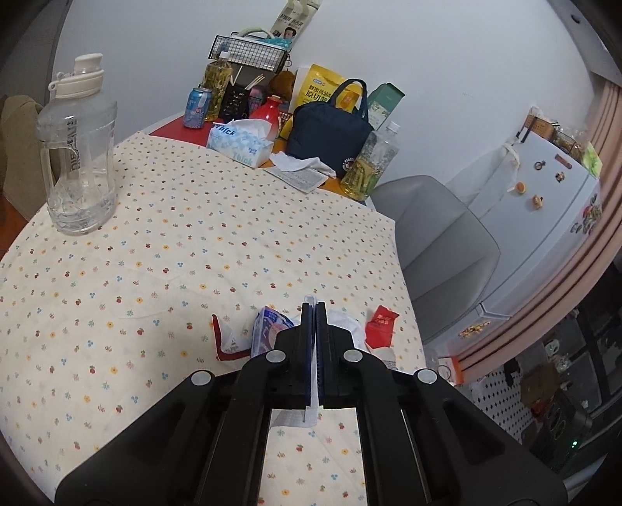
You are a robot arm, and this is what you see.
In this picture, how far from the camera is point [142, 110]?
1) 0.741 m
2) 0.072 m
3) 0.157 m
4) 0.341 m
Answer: 1) 0.741 m
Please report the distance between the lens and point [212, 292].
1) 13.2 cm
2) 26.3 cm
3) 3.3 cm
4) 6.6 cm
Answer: 2) 26.3 cm
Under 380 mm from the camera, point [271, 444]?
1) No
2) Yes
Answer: 2) Yes
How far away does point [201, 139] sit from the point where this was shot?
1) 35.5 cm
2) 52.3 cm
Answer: 2) 52.3 cm
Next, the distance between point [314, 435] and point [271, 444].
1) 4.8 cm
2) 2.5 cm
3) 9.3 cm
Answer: 1) 4.8 cm
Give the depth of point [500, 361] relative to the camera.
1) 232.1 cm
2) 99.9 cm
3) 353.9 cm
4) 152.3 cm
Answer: 2) 99.9 cm
